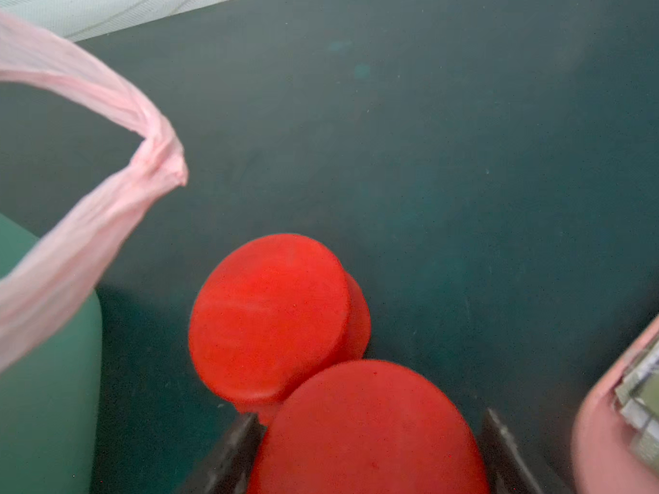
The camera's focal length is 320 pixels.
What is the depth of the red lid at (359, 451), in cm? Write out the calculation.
True size: about 5.5 cm
Edges: (258, 451), (478, 451)
Size in the image = 478 - 258 = 220 px
Depth = focal length * true size / size in the image = 320 * 5.5 / 220 = 8.0 cm
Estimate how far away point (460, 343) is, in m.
0.140
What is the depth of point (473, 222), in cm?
16.9
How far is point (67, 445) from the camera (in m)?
0.117
